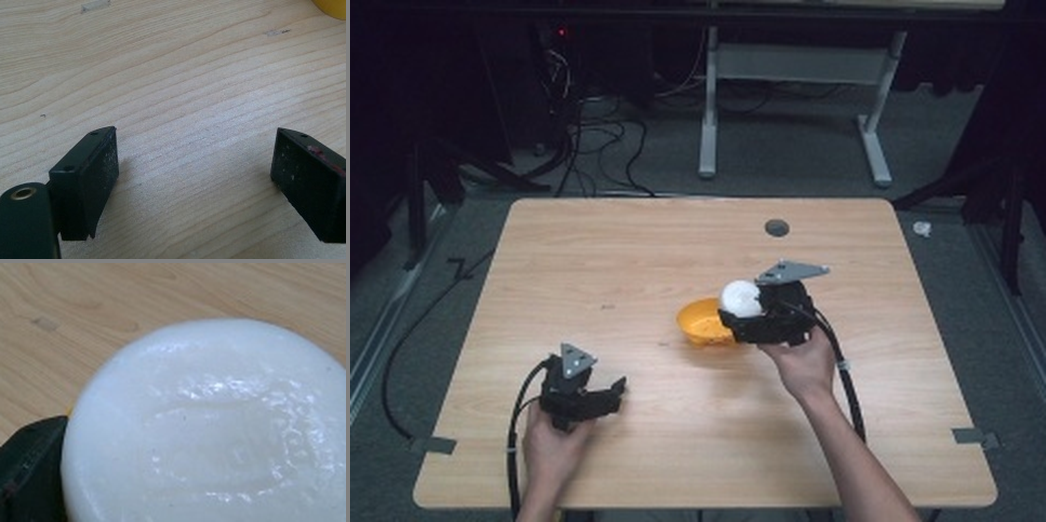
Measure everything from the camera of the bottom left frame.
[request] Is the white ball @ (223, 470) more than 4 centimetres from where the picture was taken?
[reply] Yes
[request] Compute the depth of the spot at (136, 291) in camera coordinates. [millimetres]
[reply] 341 millimetres
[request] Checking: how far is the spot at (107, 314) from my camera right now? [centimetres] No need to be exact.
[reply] 33 centimetres
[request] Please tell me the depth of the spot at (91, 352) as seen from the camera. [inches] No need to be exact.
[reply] 12 inches
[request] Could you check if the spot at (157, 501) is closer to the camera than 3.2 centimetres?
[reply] No
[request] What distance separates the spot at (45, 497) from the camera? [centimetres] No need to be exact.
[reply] 8 centimetres
